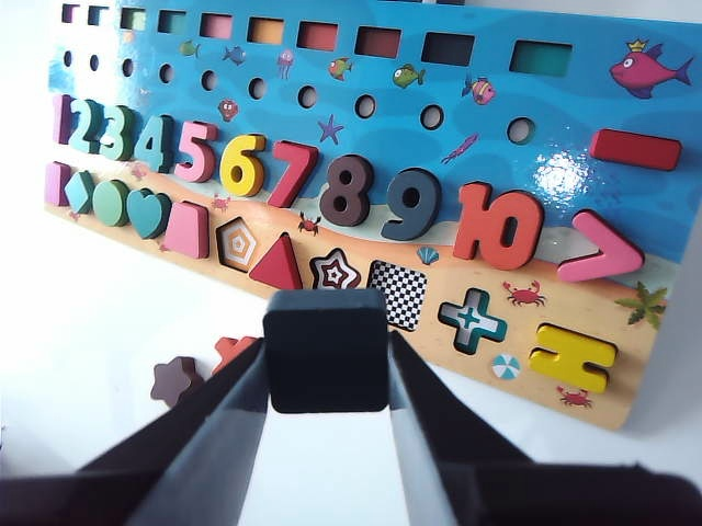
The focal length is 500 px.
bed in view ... no
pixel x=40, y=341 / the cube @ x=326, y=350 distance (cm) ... 37
